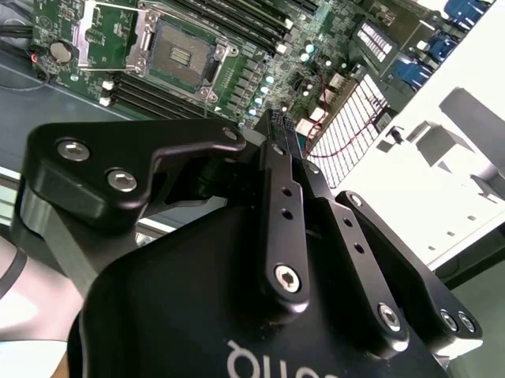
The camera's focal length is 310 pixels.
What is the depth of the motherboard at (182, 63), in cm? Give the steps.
Physical span ≈ 31.9 cm
Edge pixels: (41, 63), (345, 63)
Apparent span = 345 − 41 = 304 px
Depth = focal length × physical span / apparent span = 310 × 31.9 / 304 = 32.5 cm
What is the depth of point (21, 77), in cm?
32.9
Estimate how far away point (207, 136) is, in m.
0.108
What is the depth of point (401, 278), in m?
0.105
